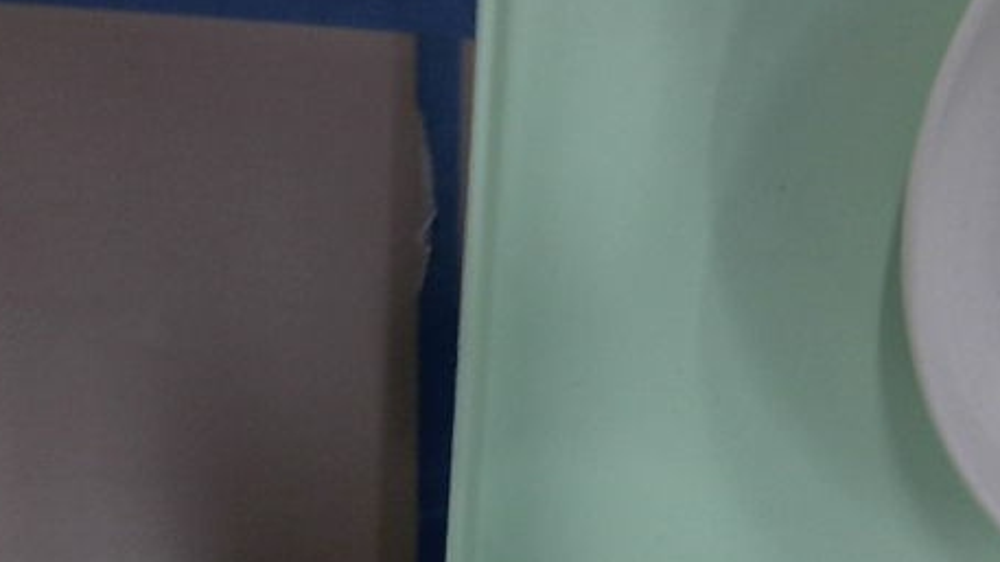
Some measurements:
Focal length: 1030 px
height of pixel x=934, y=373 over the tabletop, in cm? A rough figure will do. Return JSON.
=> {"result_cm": 2}
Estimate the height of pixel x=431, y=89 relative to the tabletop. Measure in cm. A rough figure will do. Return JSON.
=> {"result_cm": 0}
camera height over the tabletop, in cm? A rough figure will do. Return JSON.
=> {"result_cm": 24}
